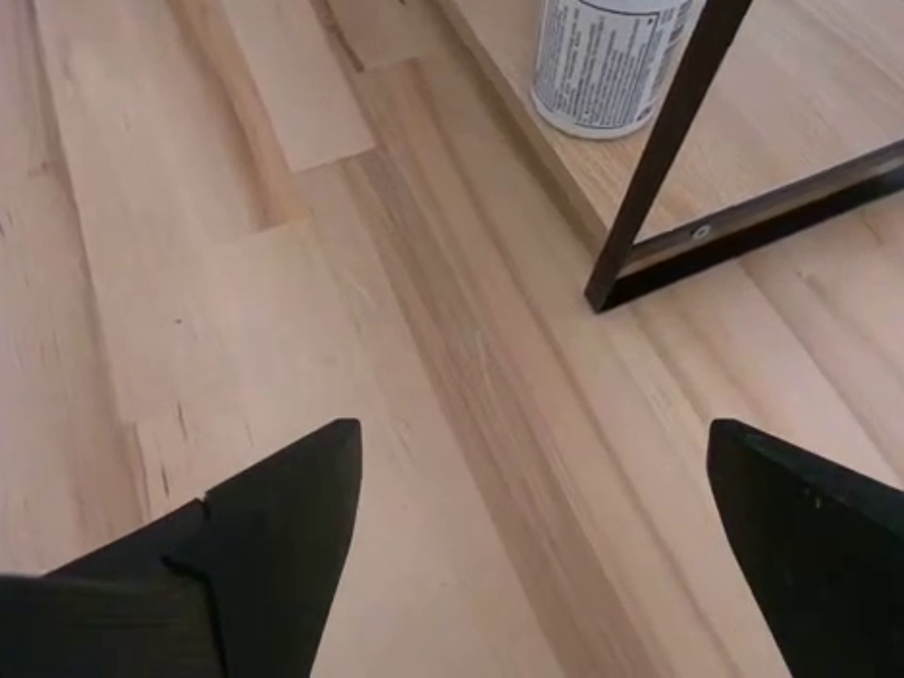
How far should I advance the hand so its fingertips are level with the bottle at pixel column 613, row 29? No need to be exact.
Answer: 0.13 m.
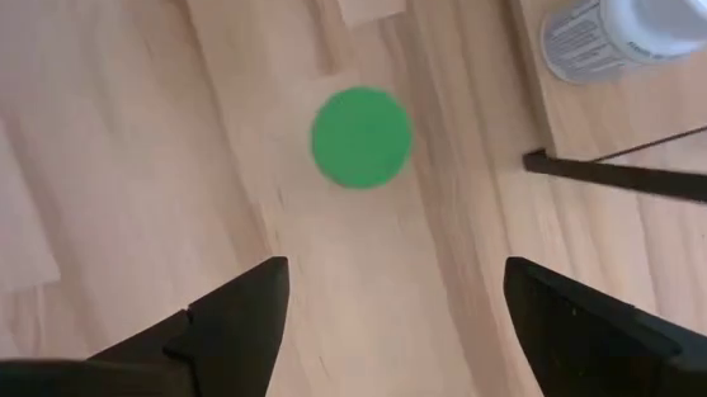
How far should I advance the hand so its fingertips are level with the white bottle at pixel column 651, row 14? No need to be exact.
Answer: 0.07 m.
